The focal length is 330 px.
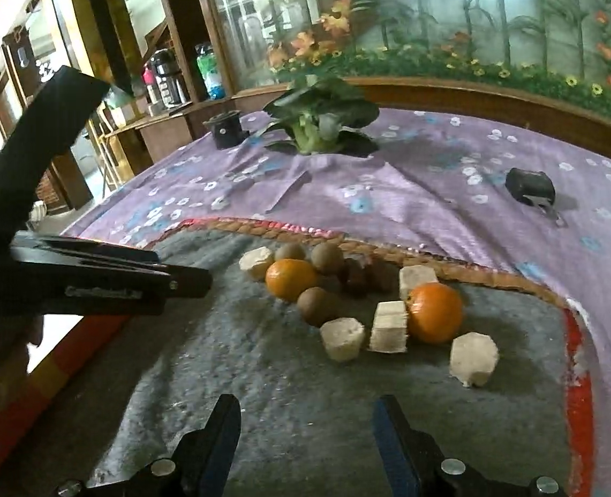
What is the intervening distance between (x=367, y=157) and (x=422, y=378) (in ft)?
0.969

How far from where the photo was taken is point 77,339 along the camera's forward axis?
0.654 ft

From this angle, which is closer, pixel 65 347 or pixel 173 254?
pixel 65 347

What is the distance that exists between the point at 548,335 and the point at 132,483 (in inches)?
8.52

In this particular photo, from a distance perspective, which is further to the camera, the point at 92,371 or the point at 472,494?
the point at 92,371

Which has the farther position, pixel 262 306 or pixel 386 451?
pixel 262 306

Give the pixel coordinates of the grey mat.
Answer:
(246,395)

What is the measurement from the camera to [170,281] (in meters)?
0.136

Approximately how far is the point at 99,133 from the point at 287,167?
82.03 inches

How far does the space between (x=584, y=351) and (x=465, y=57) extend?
4.115ft

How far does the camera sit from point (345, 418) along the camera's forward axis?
0.153 m

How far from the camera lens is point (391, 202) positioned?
301 mm

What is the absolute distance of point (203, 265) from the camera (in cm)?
27.9

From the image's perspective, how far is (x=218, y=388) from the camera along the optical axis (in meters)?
0.180

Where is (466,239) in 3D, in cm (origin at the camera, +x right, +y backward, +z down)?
(12.8, -24.3, -1.2)

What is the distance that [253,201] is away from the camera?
1.247 ft

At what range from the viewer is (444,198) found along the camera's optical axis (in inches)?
12.66

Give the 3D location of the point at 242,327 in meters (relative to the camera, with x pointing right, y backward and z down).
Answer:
(-0.043, -0.217, 0.053)
